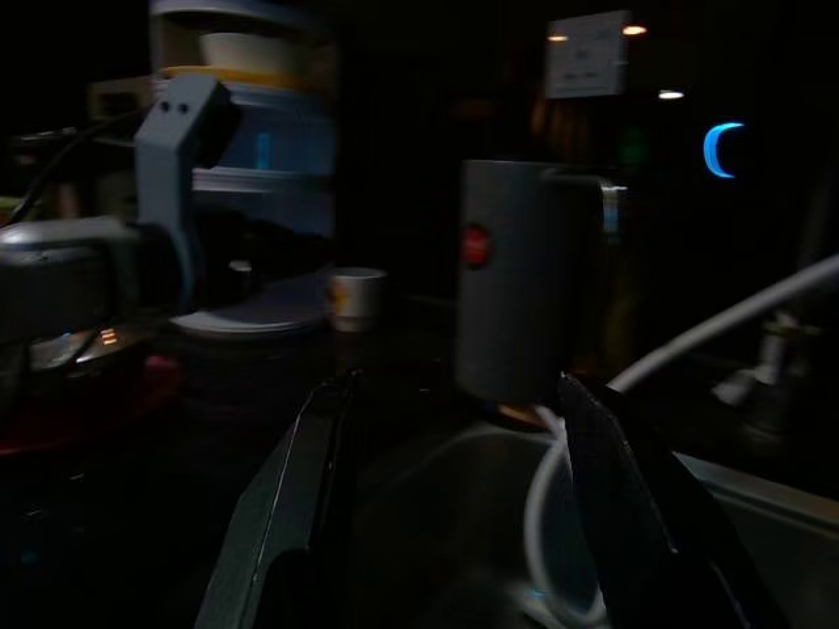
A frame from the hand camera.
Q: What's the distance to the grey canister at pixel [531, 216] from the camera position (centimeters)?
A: 48.2 cm
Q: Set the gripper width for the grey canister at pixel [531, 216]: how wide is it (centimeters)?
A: 11.4 cm
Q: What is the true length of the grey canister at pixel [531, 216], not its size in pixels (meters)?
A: 0.236 m
